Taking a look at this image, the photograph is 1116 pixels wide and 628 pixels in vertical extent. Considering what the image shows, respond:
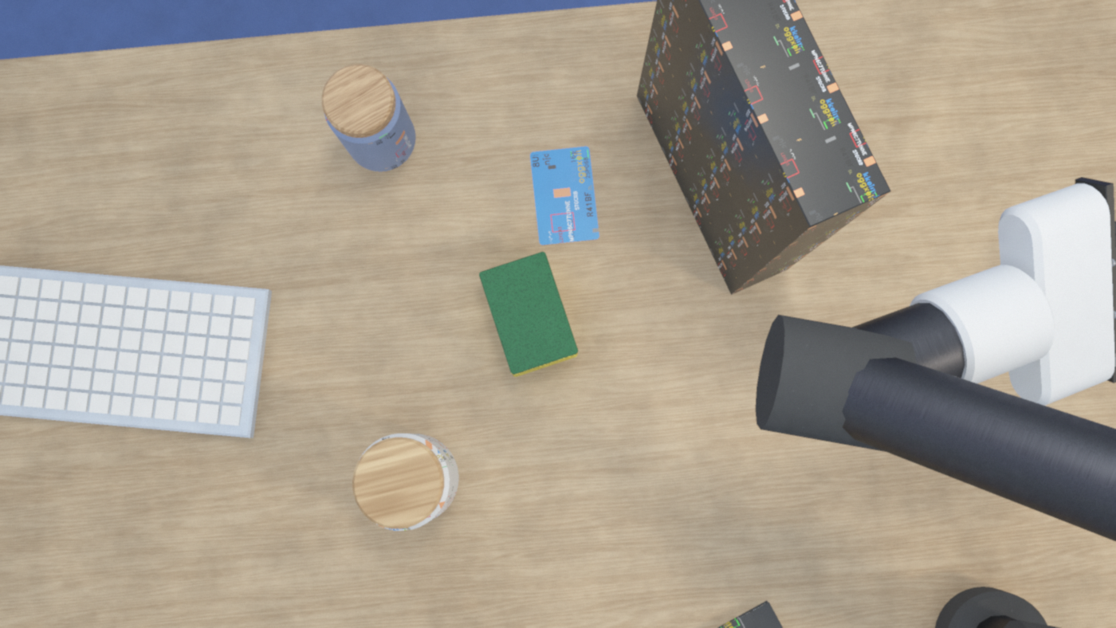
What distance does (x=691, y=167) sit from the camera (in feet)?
2.723

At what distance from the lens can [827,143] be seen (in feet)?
2.011

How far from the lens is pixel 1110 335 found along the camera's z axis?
606 mm

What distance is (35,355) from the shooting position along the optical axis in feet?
2.859

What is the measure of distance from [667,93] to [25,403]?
605 millimetres

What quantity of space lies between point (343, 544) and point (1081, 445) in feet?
1.969

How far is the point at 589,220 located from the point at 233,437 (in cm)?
36.6

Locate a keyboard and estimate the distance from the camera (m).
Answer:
(131, 351), 0.874 m

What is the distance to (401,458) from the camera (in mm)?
779

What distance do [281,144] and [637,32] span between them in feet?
1.116

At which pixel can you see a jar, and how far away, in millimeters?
(368,117), 798 millimeters

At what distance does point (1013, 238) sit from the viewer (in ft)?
1.927

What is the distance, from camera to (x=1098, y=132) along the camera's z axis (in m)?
0.909

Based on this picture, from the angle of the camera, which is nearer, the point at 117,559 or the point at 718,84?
the point at 718,84

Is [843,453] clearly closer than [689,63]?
No

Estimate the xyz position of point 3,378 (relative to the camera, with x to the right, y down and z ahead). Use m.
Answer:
(-0.481, 0.056, 0.871)

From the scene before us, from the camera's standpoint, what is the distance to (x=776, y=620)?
848mm

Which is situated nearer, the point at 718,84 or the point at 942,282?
the point at 718,84

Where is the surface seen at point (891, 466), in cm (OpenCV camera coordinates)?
(29.0, 13.3, 87.3)
